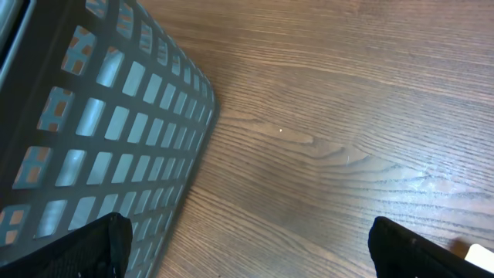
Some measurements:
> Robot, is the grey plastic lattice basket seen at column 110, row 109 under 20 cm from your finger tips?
yep
